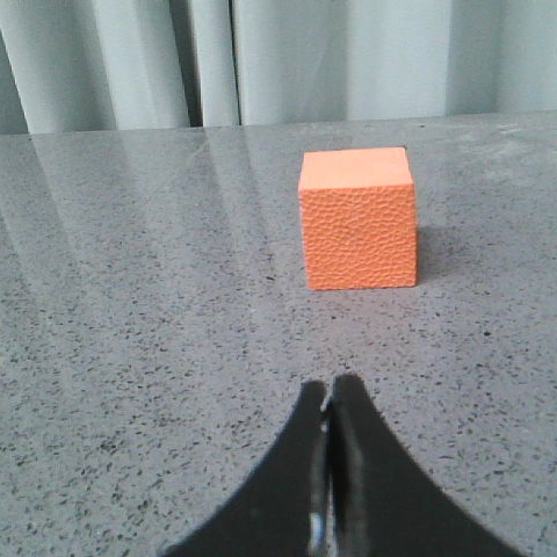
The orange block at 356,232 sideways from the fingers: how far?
It's 1.0 centimetres right.
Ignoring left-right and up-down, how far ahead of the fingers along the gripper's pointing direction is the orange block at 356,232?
Looks like 18.5 centimetres.
